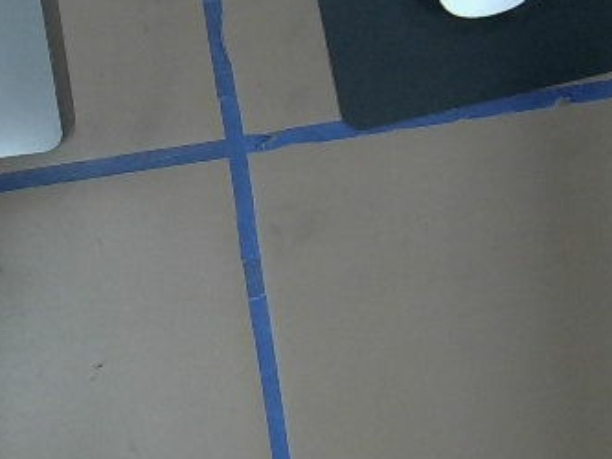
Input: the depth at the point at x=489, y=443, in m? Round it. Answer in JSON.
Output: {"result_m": 0.50}
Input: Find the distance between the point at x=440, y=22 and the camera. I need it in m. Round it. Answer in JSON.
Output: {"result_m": 0.46}
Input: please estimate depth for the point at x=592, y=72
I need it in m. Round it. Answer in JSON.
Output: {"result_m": 0.47}
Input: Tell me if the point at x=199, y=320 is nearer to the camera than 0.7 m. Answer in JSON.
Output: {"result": true}
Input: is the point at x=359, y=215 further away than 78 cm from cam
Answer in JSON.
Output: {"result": false}
